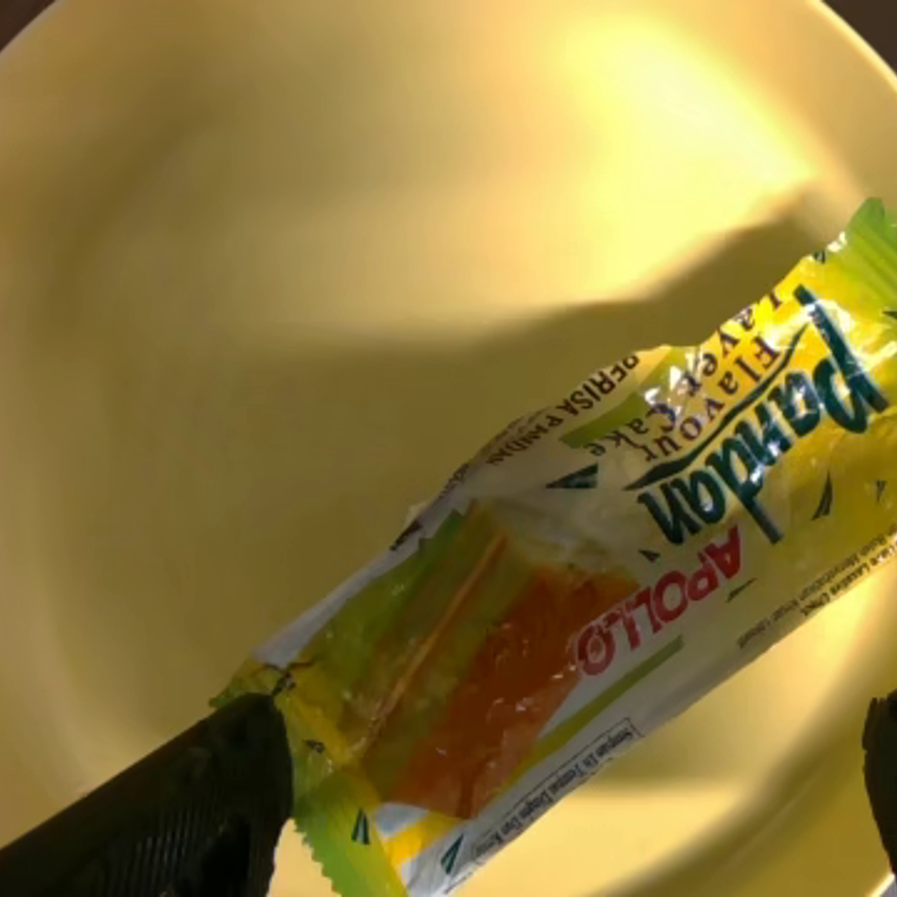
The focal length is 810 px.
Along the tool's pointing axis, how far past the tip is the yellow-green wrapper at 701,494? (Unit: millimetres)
25
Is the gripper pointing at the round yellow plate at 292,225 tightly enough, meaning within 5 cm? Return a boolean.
False
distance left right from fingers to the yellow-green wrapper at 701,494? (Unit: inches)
0.7 right
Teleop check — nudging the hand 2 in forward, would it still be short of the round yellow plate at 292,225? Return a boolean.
True
